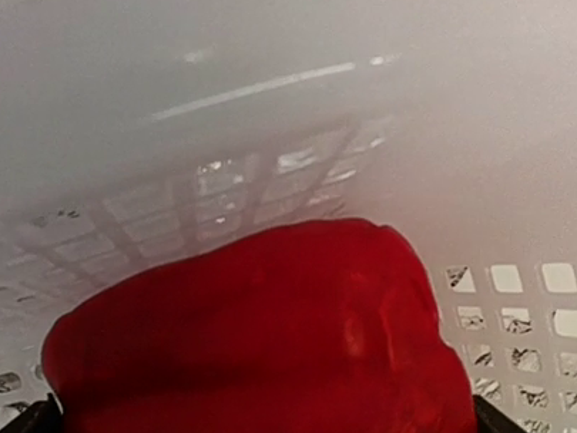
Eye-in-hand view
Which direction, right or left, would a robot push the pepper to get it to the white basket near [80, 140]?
Left
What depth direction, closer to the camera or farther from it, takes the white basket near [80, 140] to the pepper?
Closer
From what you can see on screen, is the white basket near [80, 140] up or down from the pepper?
Up
